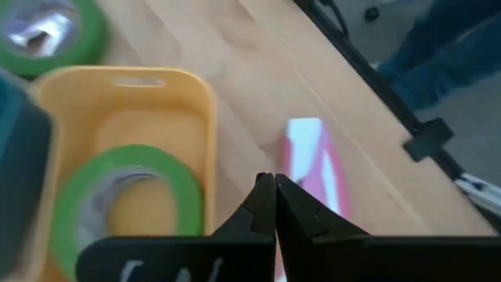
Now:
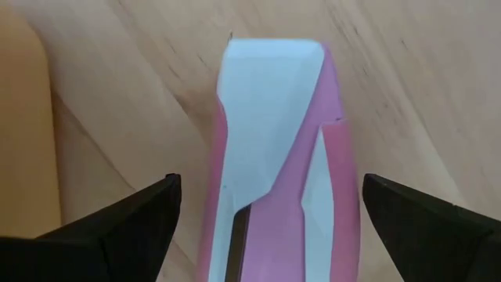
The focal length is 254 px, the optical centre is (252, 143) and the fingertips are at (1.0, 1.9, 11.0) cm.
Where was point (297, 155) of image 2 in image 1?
[316, 159]
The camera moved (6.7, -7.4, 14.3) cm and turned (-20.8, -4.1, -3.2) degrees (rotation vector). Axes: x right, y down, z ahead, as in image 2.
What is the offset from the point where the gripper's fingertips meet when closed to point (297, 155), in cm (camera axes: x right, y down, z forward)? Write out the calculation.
In image 1: (316, 159)
Lens distortion: small
With the camera's turn undone = (316, 159) rotated by (20.8, 4.1, 3.2) degrees = (341, 68)
Shift in y = 68 - 155 = -87 px
Pixels from centre = 68 - 143 = -75 px
Depth = (focal length * move down - pixels from centre * move ahead) / shift = (254 * (-7.4) - (-75) * 14.3) / (-87) = (-1879.6 - (-1072.5)) / (-87) = -807.1 / (-87) = 9.3 cm
Right of the camera = (x - centre x) * depth / focal length = (297 - 252) * 9.3 / 254 = 1.6 cm
Down from the camera = (y - centre y) * depth / focal length = (155 - 143) * 9.3 / 254 = 0.4 cm
Offset = (right, down, depth) - fingertips = (1.6, 0.4, 9.3) - (1.0, 1.9, 11.0) = (0.6, -1.5, -1.7) cm
Between the fingers? no
